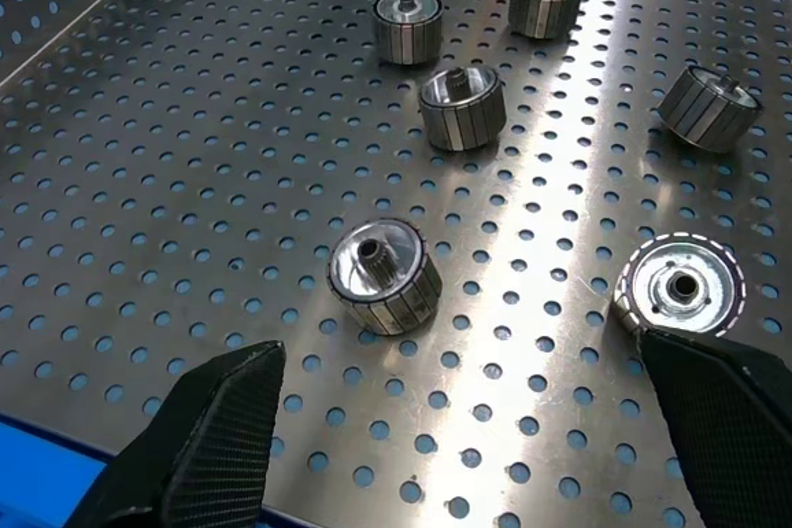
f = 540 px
Prompt: Teleop here, how wide is the shiny ribbed metal roller at column 706, row 109 so I can set the jaws?
A: 3.5 cm
B: 6.8 cm
Response: A

Prompt: I'd like the distance from the camera to the shiny ribbed metal roller at column 706, row 109.
A: 4.8 cm
B: 13.3 cm
C: 8.0 cm
D: 22.2 cm
Response: D

